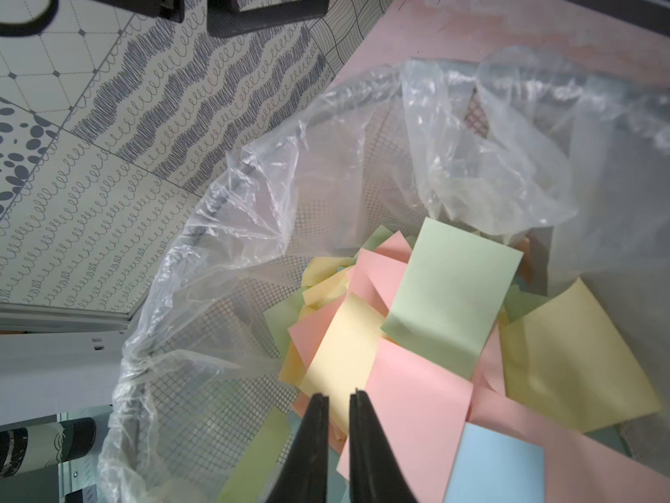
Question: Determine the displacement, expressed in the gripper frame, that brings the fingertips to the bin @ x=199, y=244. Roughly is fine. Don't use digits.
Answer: Seventy-three millimetres left, twenty-three millimetres up, seventy millimetres forward

